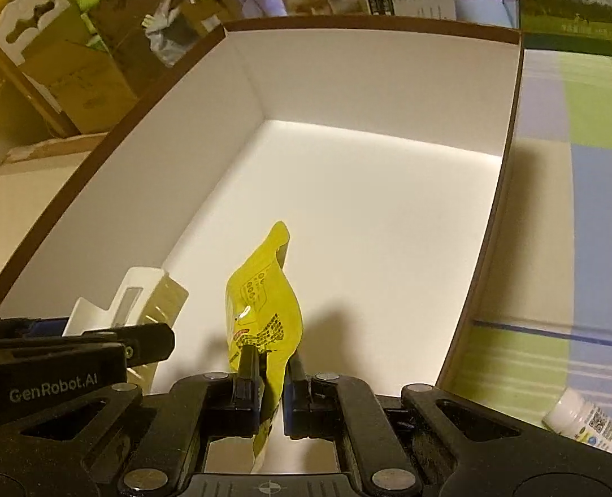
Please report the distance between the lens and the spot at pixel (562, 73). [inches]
13.6 inches
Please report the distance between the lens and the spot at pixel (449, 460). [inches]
2.4 inches
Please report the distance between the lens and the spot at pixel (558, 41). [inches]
14.0 inches
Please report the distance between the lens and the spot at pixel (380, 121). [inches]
13.3 inches
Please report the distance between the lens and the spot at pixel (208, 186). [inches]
14.0 inches
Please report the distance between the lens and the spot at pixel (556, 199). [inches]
10.8 inches
